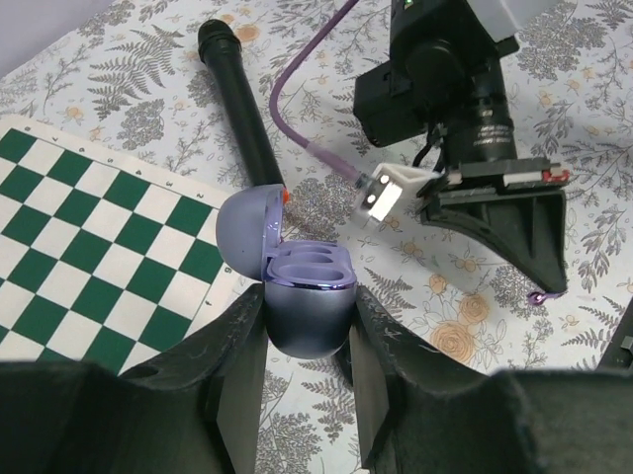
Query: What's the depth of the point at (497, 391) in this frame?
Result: 4.0 cm
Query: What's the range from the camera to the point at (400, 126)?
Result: 37.7 cm
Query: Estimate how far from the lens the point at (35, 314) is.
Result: 38.9 cm
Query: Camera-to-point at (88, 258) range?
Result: 41.2 cm
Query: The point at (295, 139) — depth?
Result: 47.2 cm
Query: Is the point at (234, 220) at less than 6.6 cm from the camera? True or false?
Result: False
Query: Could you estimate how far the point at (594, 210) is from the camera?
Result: 44.3 cm
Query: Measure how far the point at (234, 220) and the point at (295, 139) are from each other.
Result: 36.4 cm
